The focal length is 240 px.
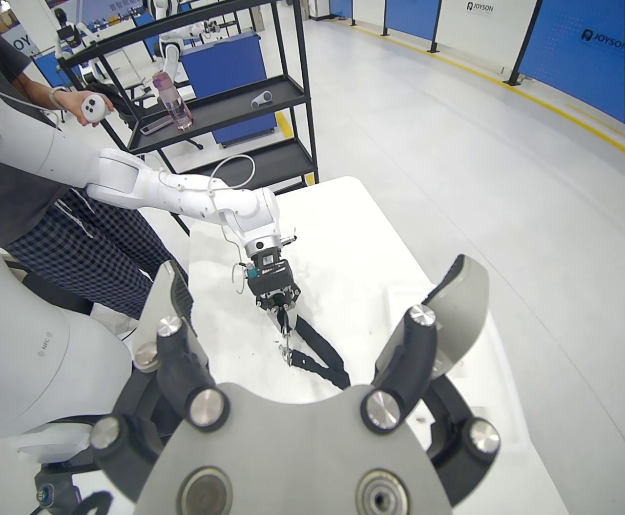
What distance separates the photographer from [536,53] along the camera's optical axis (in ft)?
6.611

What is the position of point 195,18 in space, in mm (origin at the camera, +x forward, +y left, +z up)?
(700, 347, 749)

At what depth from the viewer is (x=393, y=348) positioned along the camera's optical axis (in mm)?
78

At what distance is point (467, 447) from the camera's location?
0.198ft

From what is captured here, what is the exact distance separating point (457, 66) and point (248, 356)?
13.306 feet

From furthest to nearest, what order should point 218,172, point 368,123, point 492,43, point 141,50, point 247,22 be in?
point 247,22
point 141,50
point 492,43
point 368,123
point 218,172

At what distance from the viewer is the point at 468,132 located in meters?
1.900

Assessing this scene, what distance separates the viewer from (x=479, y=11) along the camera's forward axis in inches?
92.64

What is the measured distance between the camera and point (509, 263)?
1178mm

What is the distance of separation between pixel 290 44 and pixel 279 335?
474.0 centimetres

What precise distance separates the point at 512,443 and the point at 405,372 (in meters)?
0.490

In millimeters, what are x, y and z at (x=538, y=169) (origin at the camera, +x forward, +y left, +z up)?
(1543, -1724, 573)

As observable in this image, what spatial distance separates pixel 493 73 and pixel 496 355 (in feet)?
12.056

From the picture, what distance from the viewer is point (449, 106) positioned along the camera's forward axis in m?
2.192

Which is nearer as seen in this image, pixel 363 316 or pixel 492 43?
pixel 363 316

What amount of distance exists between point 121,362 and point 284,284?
15.37 inches

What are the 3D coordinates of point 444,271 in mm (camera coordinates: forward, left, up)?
(1211, -753, -125)

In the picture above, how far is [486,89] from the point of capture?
2.335 meters

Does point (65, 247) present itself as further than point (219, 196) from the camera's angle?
Yes

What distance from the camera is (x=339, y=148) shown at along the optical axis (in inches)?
77.85

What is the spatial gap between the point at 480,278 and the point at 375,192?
164.9cm

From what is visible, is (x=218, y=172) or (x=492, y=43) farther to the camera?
(x=492, y=43)

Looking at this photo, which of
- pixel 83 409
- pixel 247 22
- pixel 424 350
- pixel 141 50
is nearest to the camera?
pixel 424 350
